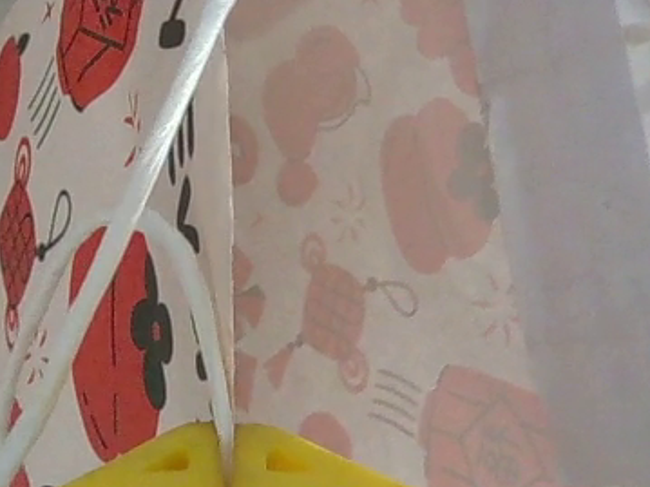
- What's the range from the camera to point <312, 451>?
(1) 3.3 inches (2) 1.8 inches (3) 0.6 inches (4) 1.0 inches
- 1
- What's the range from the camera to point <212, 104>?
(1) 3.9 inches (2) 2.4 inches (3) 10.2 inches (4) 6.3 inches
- 1
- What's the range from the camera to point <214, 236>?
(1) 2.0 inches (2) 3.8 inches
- 2
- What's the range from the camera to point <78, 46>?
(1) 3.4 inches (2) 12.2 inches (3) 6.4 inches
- 3
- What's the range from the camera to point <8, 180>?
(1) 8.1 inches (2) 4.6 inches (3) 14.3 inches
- 1
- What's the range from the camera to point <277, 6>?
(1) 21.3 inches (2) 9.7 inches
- 2
